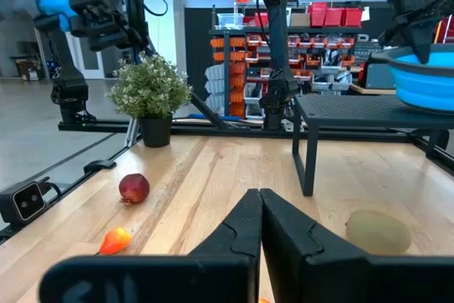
**Question:** What's the camera's distance to the fruit near column 134, row 186? Measure in centimetres.
**Answer:** About 42.5 cm

**Question:** How far is the blue bowl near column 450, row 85 beyond where the jaws currently end, along the gripper axis? Measure in centimetres.
**Answer:** About 30.8 cm

**Question:** How far do the fingertips need to slide left or right to match up with the fruit near column 134, row 186? Measure in centimetres.
**Answer:** Left 16.4 cm

**Question:** How much left-right adjustment before the fingers are lined up with the blue bowl? Measure in centimetres.
**Answer:** Right 30.9 cm

**Question:** What is the up/down distance the TCP must travel in the tool frame to align with the blue bowl? Measure in centimetres.
**Answer:** Up 0.9 cm

